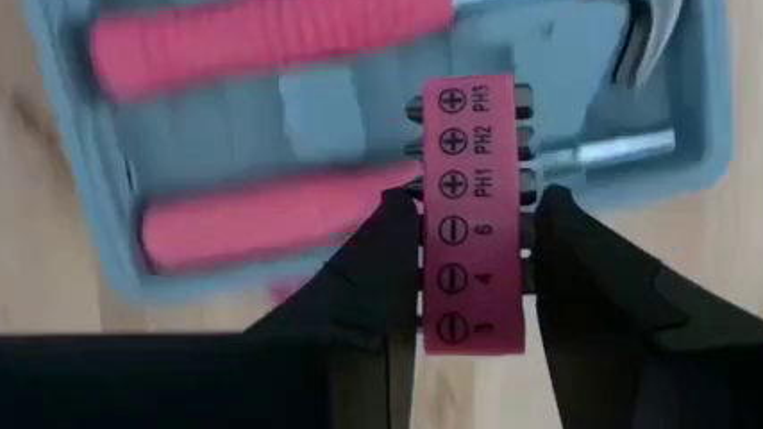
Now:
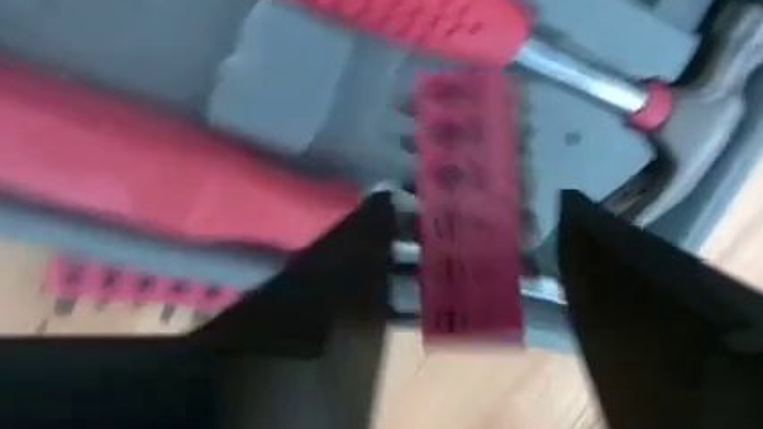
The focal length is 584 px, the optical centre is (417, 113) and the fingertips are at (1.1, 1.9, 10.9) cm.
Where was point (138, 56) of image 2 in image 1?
[245, 149]
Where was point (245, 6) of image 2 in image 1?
[275, 85]
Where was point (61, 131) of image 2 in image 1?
[227, 211]
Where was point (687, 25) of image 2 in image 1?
out of view
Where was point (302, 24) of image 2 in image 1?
[312, 74]
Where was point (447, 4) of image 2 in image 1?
[384, 7]
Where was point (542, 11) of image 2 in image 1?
out of view
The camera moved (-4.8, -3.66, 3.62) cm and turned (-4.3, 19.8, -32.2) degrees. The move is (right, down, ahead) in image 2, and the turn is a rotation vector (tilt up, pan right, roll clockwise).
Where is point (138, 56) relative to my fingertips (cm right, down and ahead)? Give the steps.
Match in image 1: (245, 149)
Lens distortion: small
With the camera's turn undone = (245, 149) rotated by (4.3, -19.8, 32.2) degrees = (22, -69)
Parallax in y = -69 - 56 = -125 px
Pixels from centre = -69 - 113 = -182 px
Depth = (focal length * move down - pixels from centre * move ahead) / parallax = (584 * (-3.66) - (-182) * 3.62) / (-125) = (-2137.44 - (-658.84)) / (-125) = -1478.6 / (-125) = 11.8 cm
Right of the camera = (x - centre x) * depth / focal length = (138 - 417) * 11.8 / 584 = -5.6 cm
Down from the camera = (y - centre y) * depth / focal length = (56 - 113) * 11.8 / 584 = -1.2 cm
From the fingertips = (right, down, depth) - fingertips = (-5.6, -1.2, 11.8) - (1.1, 1.9, 10.9) = (-6.7, -3.1, 0.9) cm
Would the fingertips close on that exact spot? no
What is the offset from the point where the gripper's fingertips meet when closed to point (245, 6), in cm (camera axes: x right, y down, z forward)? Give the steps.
Match in image 1: (275, 85)
Lens distortion: small
With the camera's turn undone = (275, 85) rotated by (4.3, -19.8, 32.2) degrees = (99, -110)
Parallax in x = 99 - 245 = -146 px
Pixels from centre = 99 - 417 = -318 px
Depth = (focal length * move right - pixels from centre * move ahead) / parallax = (584 * (-4.8) - (-318) * 3.62) / (-146) = (-2803.2 - (-1151.16)) / (-146) = -1652.04 / (-146) = 11.3 cm
Right of the camera = (x - centre x) * depth / focal length = (245 - 417) * 11.3 / 584 = -3.3 cm
Down from the camera = (y - centre y) * depth / focal length = (6 - 113) * 11.3 / 584 = -2.1 cm
From the fingertips = (right, down, depth) - fingertips = (-3.3, -2.1, 11.3) - (1.1, 1.9, 10.9) = (-4.4, -4.0, 0.4) cm
Would the fingertips close on that exact spot? no
